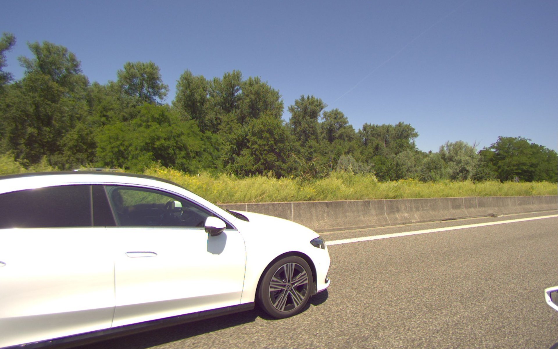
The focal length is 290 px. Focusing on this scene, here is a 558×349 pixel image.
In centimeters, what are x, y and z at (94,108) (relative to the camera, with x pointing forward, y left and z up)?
(6329, 4134, 1438)

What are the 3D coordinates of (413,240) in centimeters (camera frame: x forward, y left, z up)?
(684, -316, -145)

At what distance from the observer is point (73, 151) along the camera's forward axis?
47028 mm

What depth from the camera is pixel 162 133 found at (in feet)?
106

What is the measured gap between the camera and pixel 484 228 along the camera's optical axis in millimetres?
8742

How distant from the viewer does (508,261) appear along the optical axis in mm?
5285

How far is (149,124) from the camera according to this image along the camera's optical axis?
3468 cm

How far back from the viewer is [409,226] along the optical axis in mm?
8613

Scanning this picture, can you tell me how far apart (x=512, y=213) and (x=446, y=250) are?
9671 millimetres

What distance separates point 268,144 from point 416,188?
24.8m

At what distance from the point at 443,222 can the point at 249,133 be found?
92.8ft

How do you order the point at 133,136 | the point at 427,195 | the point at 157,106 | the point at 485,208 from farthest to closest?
the point at 157,106 → the point at 133,136 → the point at 485,208 → the point at 427,195

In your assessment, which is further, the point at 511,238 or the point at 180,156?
the point at 180,156

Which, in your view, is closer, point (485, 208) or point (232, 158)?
point (485, 208)

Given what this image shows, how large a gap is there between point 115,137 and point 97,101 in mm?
42188

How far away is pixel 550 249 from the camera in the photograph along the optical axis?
20.5ft

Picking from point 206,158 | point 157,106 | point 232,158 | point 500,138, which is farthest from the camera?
point 500,138

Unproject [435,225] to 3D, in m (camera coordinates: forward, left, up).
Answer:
(8.96, -4.83, -1.48)

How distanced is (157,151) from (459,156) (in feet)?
260

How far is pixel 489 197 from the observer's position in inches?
532

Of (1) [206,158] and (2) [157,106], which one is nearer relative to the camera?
(2) [157,106]

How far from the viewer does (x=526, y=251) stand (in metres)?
6.07

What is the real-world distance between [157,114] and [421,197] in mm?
31384
